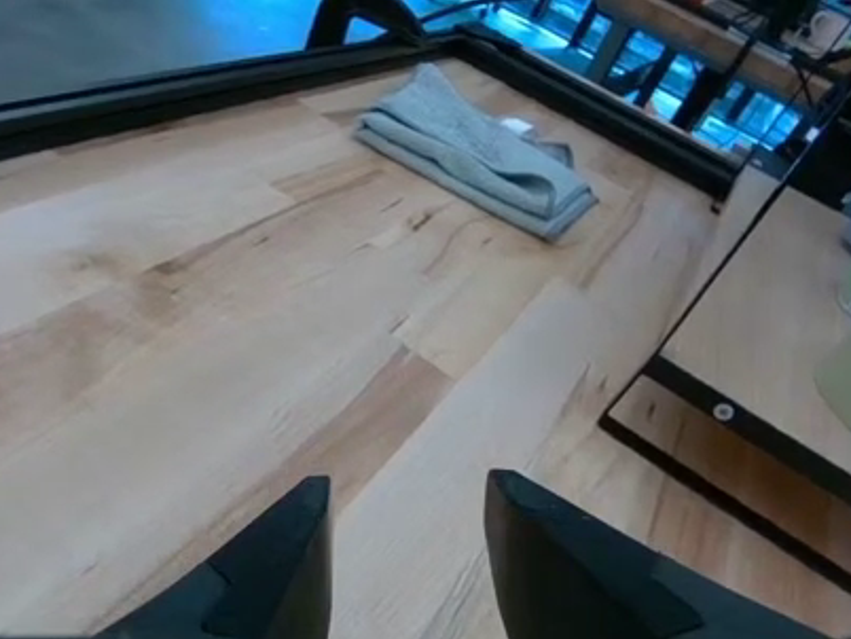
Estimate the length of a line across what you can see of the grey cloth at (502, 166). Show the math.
Real span ≈ 16.0 cm
Edges: (387, 97), (583, 215)
Apparent span = √((583 - 387)² + (215 - 97)²) = 229 px
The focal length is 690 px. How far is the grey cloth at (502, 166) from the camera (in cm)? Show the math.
Distance = focal length · real span / apparent span = 690 · 16.0 / 229 = 48.2 cm
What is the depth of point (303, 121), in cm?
45.9
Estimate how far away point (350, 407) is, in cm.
27.3
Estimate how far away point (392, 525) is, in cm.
23.7
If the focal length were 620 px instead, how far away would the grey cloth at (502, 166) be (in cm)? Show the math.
Distance = focal length · real span / apparent span = 620 · 16.0 / 229 = 43.3 cm
